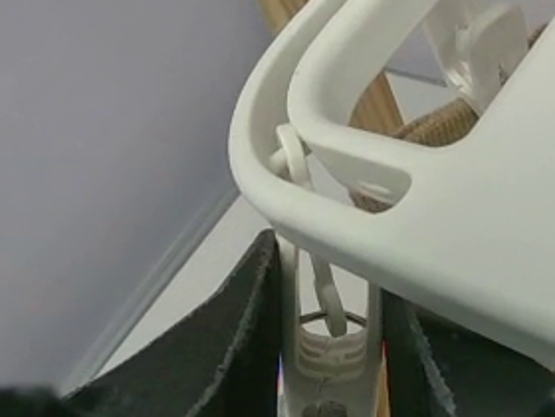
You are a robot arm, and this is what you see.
**Checking: how far is point (222, 217) from point (0, 38)? Answer in millimeters. No need to be exact. Just the number.**
259

**Checking: how far is point (282, 277) from point (530, 151)? Answer in millimeters. No need to be exact. Just the number.**
43

**Checking: how far is point (187, 169) from point (96, 96)? Answer in millimeters. No need to be exact. Just the number.**
142

**How much distance separates the camera from point (96, 96)? Answer in millimeters. No need to be exact. Just the number.**
697

**Say how much deeper point (222, 217) sits than point (282, 277). Answer in millimeters. No need to be exact. Just the number.**
633

**Which is nearer to us in this shot, point (248, 155) or point (0, 38)?**
point (248, 155)

